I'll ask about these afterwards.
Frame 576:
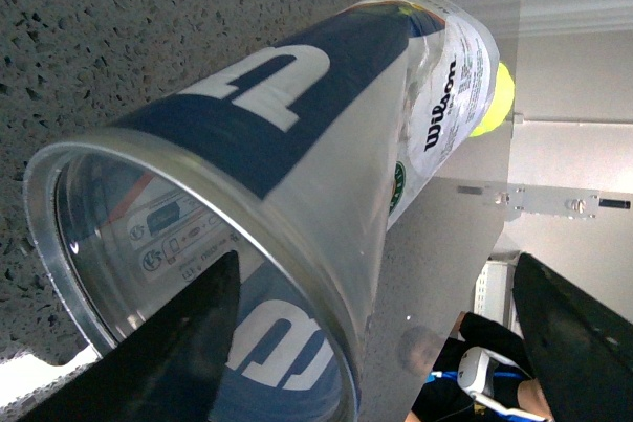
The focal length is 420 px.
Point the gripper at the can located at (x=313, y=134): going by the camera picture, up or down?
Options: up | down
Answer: up
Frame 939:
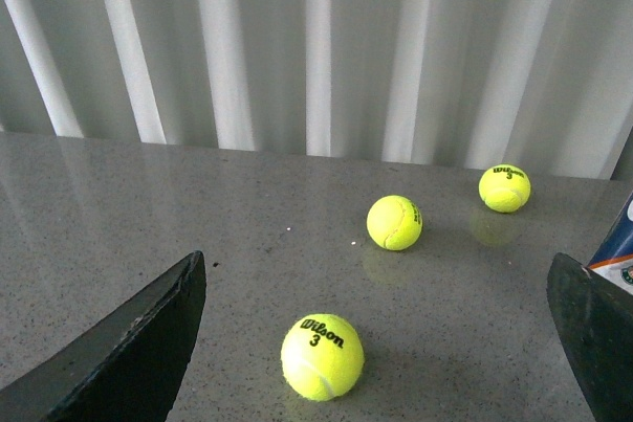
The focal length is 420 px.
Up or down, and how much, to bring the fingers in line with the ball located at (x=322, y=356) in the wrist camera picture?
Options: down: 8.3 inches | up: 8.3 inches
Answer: down: 8.3 inches
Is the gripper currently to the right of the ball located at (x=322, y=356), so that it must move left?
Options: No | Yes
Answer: Yes
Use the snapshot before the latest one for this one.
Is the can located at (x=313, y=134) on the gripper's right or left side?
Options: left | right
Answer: left
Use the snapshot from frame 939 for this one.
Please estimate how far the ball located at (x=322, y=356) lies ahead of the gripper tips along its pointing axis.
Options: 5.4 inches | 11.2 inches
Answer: 5.4 inches
